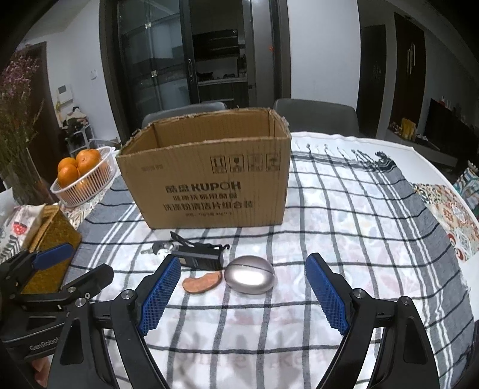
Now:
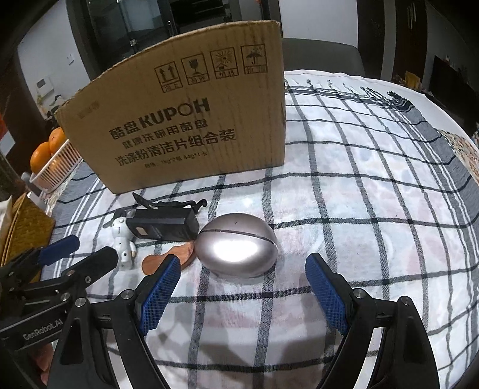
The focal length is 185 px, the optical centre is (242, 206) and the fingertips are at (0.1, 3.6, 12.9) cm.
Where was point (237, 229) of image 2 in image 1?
[250, 264]
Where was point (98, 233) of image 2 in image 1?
[136, 257]
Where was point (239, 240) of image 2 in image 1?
[251, 270]
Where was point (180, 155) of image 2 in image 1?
[213, 212]
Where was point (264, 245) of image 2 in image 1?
[267, 274]
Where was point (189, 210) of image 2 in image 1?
[220, 251]
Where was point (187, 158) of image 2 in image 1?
[218, 214]
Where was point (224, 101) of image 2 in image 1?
[250, 185]
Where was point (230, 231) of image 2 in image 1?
[246, 265]
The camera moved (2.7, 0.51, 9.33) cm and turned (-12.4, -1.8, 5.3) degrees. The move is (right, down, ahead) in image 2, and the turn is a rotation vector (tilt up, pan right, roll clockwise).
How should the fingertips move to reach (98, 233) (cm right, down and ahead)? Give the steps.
Same point in image 1: (136, 257)
Lens distortion: too large to triangulate
Estimated depth ≈ 18.5 cm
Right of the camera ≈ -18.7 cm
Down from the camera ≈ 3.5 cm
Offset = (right, down, depth) − fingertips = (-18.7, 3.5, 18.5) − (0.1, 3.6, 12.9) = (-18.8, -0.1, 5.6) cm
If I closed now, would that point be between the fingertips? no
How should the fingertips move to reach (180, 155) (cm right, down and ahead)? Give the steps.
Same point in image 1: (213, 212)
Lens distortion: too large to triangulate
Estimated depth ≈ 17.3 cm
Right of the camera ≈ -6.1 cm
Down from the camera ≈ -5.1 cm
Offset = (right, down, depth) − fingertips = (-6.1, -5.1, 17.3) − (0.1, 3.6, 12.9) = (-6.2, -8.7, 4.4) cm
If I closed now, would that point be between the fingertips? no
